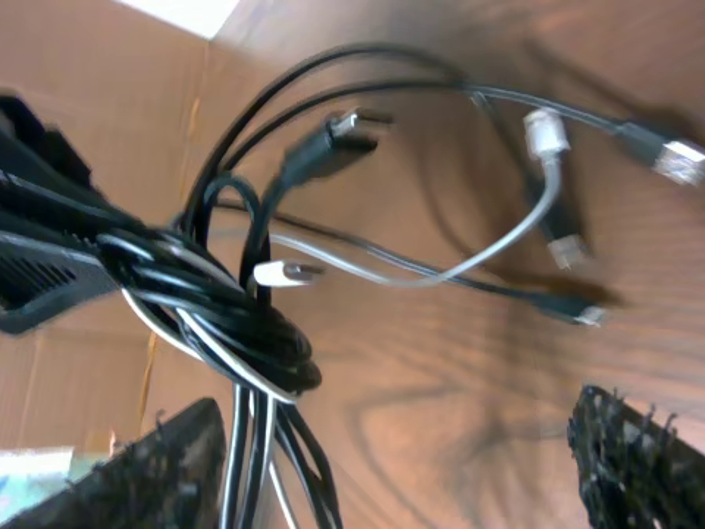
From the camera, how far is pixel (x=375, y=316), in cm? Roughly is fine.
30
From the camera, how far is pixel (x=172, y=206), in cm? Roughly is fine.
93
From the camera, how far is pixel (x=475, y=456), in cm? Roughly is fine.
22
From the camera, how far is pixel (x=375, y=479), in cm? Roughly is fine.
28
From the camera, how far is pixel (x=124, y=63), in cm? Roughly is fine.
89
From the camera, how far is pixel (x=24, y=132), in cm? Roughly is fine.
20
